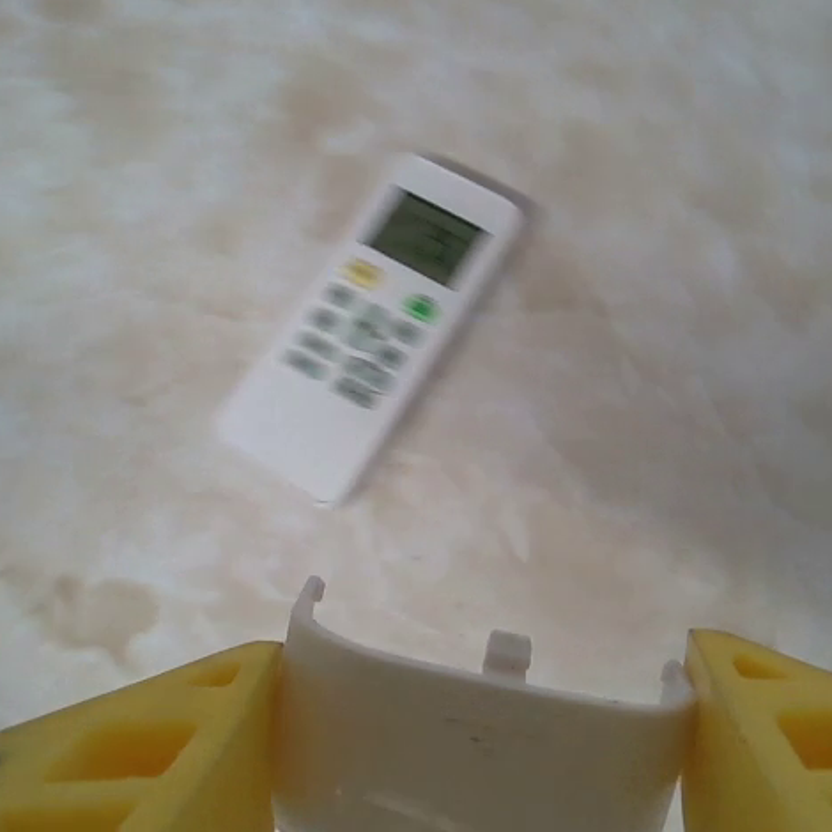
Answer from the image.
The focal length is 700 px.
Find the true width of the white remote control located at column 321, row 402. 0.05 meters.
